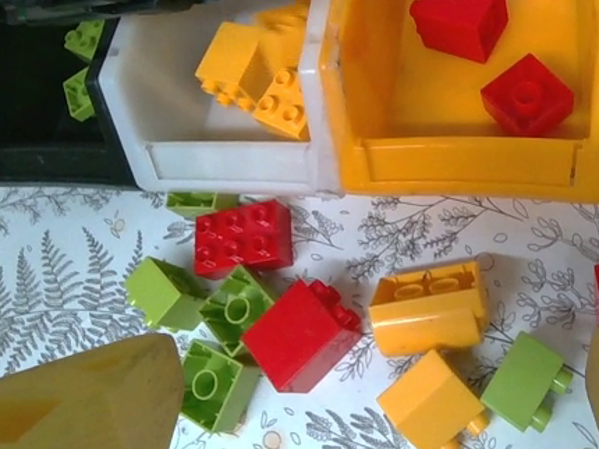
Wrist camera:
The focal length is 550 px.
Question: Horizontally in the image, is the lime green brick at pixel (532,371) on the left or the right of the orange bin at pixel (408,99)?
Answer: right

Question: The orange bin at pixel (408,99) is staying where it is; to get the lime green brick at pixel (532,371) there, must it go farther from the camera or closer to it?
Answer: farther

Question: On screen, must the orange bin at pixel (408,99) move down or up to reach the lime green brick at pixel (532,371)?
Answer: down

